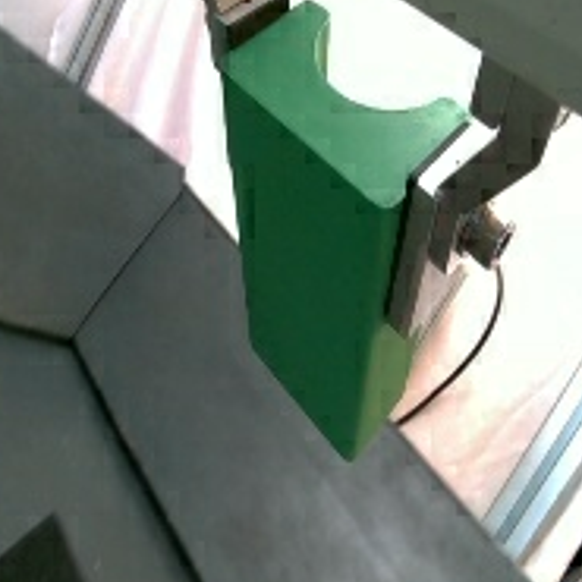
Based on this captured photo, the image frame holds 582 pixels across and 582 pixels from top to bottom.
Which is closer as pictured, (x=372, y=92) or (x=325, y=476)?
(x=325, y=476)

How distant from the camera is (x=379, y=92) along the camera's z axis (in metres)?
0.66

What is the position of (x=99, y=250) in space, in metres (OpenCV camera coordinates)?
(-0.203, -0.032, 0.525)

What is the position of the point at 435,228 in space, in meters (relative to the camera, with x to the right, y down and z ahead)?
(0.030, -0.010, 0.103)

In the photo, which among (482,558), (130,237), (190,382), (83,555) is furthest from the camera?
(130,237)

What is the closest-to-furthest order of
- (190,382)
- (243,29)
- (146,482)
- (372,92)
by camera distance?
(243,29) → (146,482) → (190,382) → (372,92)

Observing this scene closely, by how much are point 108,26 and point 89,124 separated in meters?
0.50

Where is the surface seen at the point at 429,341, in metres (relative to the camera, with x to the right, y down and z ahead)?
(0.155, 0.043, 0.550)

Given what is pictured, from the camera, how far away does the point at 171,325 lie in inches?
19.93

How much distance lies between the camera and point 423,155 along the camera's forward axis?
0.359ft

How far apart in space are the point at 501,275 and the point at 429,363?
0.11 m

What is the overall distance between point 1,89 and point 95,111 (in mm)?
100

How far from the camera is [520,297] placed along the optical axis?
513 mm

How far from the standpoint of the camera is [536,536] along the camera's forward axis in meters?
0.43

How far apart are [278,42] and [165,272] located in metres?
0.44

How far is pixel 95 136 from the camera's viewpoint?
535 mm

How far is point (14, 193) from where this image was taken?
0.45 meters

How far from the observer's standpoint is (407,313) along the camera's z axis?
116 mm

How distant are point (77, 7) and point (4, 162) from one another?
2.042ft

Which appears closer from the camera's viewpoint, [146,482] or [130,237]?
[146,482]

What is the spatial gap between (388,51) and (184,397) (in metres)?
0.44

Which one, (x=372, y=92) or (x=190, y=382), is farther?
(x=372, y=92)

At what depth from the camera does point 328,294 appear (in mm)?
133
